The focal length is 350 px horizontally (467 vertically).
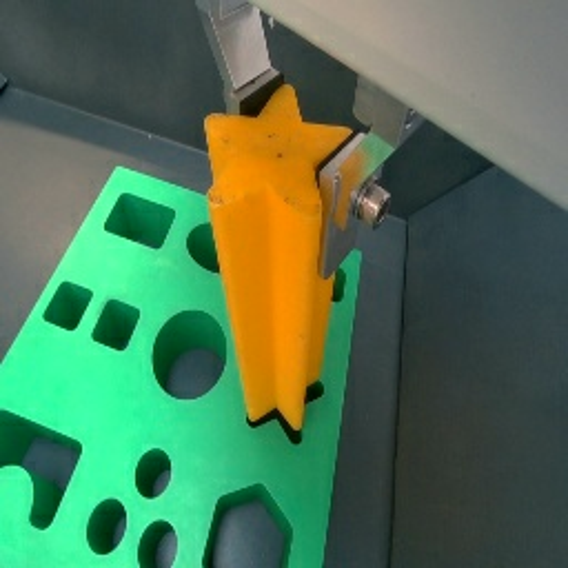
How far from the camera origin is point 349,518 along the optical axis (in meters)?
0.258

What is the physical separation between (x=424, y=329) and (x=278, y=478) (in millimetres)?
170

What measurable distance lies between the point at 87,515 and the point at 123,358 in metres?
0.075

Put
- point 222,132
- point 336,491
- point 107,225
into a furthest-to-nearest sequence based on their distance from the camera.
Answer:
point 107,225, point 336,491, point 222,132

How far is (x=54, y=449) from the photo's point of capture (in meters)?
0.256

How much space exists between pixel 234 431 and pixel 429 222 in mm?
257

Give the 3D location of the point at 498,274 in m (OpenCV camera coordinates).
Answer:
(0.179, -0.006, 0.279)

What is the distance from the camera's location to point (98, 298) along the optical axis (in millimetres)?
259

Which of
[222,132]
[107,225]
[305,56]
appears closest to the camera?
[222,132]

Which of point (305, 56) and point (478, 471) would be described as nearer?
point (478, 471)

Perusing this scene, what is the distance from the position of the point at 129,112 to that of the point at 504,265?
0.403m

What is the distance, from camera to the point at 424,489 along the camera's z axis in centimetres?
24.8

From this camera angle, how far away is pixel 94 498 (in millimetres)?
204

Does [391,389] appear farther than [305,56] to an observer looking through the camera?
No

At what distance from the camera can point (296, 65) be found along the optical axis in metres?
0.336

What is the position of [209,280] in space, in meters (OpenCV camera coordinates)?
(-0.054, -0.002, 0.274)

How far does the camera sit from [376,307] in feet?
1.104

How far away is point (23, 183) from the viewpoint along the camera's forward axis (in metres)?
0.360

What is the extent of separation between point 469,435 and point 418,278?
0.416ft

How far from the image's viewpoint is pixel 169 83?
0.375m

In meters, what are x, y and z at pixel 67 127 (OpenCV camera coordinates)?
(-0.245, -0.137, 0.400)

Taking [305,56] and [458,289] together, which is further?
[305,56]

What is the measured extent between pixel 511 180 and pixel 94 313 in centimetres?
35.8
